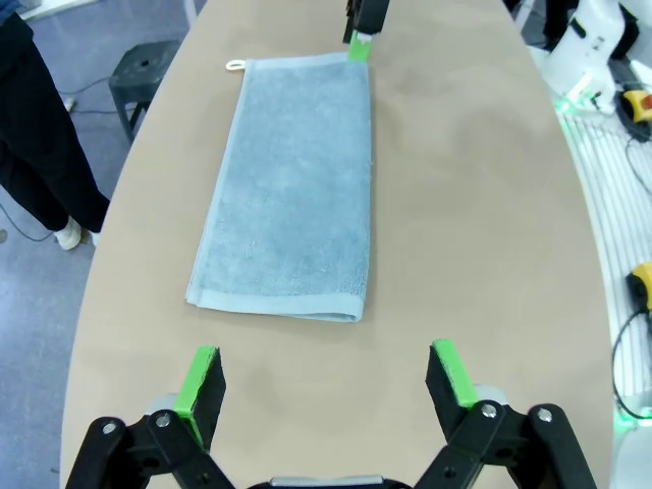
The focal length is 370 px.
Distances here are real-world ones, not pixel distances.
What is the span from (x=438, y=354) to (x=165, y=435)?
9.3 cm

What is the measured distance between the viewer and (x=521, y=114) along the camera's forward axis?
1.508ft

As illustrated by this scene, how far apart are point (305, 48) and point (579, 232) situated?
0.456 metres

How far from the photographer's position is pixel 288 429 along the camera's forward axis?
0.298 meters

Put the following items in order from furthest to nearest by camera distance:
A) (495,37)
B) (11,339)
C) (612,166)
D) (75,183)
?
(11,339) → (75,183) → (612,166) → (495,37)

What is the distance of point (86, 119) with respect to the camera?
156.4 centimetres

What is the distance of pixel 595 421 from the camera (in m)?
0.296

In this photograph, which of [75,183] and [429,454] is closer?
[429,454]

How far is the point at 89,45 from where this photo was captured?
5.982 feet

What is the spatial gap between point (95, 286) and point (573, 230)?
21.97 inches

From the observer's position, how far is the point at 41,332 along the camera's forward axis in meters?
1.150

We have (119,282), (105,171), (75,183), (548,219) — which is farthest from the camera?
(105,171)

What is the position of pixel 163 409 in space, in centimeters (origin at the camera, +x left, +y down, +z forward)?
(4.9, 4.8, 9.7)

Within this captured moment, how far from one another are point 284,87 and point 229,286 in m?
0.274

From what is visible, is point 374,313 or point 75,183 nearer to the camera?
point 374,313

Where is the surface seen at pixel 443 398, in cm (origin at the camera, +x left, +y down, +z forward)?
(-4.0, 5.1, 11.5)

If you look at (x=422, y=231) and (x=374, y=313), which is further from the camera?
(x=422, y=231)

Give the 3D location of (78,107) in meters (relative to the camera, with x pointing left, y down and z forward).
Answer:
(1.347, -0.782, 1.598)

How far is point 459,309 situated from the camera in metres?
0.345

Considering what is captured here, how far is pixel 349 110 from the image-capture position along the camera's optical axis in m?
0.438

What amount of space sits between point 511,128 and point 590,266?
213mm

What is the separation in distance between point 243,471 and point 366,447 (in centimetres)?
11.0

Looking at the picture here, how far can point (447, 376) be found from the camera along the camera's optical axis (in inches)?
4.42
